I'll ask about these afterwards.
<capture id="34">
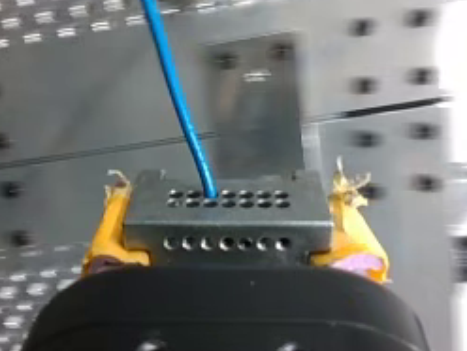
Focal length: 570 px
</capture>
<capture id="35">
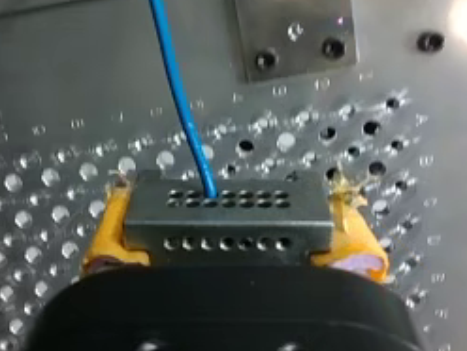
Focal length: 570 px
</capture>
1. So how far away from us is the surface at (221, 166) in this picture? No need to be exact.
around 12 inches
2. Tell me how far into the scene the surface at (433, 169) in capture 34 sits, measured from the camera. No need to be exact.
around 13 inches
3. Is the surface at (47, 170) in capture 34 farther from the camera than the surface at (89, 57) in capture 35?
yes
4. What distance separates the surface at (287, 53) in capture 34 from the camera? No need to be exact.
around 13 inches
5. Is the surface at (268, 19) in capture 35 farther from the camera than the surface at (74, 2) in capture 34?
no
